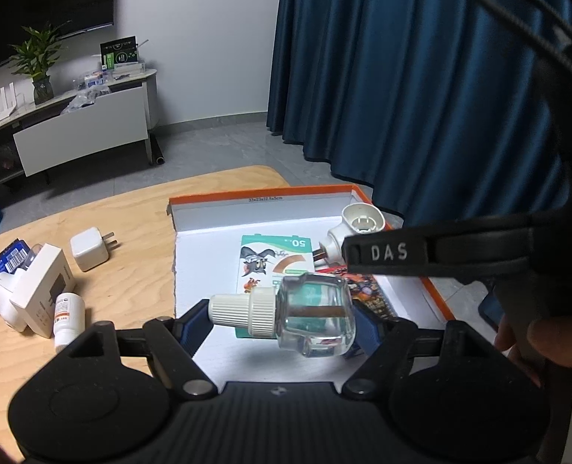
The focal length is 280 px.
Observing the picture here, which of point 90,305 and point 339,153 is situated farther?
point 339,153

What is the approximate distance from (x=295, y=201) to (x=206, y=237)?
11.3cm

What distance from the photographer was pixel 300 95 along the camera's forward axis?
1.29 metres

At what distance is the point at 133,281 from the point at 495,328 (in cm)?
97.3

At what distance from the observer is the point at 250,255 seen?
251mm

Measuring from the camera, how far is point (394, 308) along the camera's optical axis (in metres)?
0.26

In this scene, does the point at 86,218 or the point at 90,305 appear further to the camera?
the point at 86,218

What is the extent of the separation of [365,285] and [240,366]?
13.6cm

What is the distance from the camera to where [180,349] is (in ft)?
0.25

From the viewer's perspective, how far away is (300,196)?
1.074 feet

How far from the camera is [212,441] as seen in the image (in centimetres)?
4.0

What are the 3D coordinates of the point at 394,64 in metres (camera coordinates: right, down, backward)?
(0.405, -0.630, -0.836)

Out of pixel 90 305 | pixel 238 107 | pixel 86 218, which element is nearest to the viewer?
pixel 90 305

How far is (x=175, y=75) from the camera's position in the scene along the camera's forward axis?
1275 mm

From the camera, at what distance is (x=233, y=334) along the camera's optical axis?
22.2 centimetres

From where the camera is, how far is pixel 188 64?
1.26 metres

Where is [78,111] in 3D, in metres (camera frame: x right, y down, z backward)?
(-0.786, -0.468, -0.756)

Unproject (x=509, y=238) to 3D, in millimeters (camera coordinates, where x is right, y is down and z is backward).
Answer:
(68, 1, -64)

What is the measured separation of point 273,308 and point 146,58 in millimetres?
1570

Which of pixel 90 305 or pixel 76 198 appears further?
pixel 76 198

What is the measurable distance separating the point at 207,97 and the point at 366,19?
3.355ft

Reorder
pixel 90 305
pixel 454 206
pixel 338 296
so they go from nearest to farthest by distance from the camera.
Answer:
pixel 338 296
pixel 90 305
pixel 454 206

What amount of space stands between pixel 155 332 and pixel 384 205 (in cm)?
107.3
